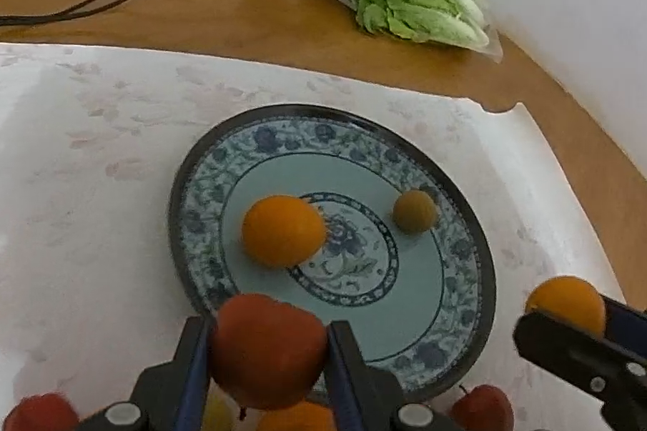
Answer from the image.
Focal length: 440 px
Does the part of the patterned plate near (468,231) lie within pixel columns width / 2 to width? Yes
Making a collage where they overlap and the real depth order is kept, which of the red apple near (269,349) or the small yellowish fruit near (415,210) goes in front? The red apple
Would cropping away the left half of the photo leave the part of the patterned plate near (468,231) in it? Yes
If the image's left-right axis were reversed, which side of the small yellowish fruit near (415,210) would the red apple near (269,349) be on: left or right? Right
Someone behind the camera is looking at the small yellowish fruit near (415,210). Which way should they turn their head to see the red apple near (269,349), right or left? Left
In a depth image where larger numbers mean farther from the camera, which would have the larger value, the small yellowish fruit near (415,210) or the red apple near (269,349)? The small yellowish fruit
